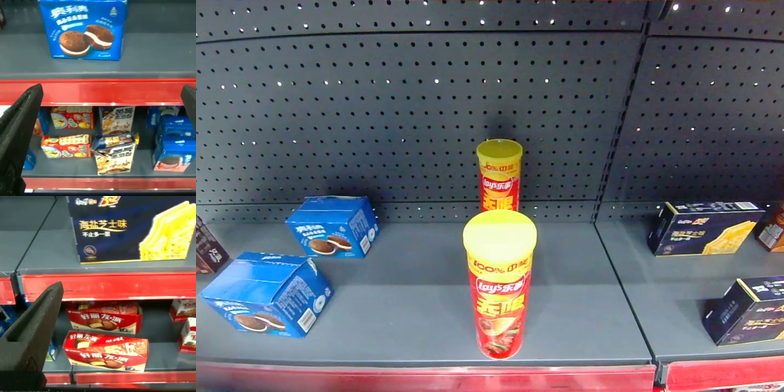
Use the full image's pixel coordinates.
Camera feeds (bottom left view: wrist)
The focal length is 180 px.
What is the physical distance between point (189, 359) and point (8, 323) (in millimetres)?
649

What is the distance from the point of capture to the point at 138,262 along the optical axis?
266 mm

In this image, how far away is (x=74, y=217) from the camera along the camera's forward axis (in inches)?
8.80

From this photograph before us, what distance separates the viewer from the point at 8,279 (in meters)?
0.277

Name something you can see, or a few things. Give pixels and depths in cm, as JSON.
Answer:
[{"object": "navy box", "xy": [137, 226], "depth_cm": 22.7}]

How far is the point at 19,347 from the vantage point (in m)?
0.075

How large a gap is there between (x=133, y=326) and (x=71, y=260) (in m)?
0.409

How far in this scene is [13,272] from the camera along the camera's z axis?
28.1 centimetres

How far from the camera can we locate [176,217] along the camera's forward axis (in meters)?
0.216

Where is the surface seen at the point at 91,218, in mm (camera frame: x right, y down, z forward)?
(-7, -94, 224)

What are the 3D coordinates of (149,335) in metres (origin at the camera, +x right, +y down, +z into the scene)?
(0.190, 0.154, 0.639)

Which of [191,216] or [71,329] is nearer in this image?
[191,216]

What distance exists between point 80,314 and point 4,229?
13.50 inches

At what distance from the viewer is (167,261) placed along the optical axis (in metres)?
0.261

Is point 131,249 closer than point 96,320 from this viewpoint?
Yes

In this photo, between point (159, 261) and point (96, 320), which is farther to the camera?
point (96, 320)

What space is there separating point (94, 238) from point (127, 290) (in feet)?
0.292

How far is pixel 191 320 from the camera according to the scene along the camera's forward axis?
0.509 m
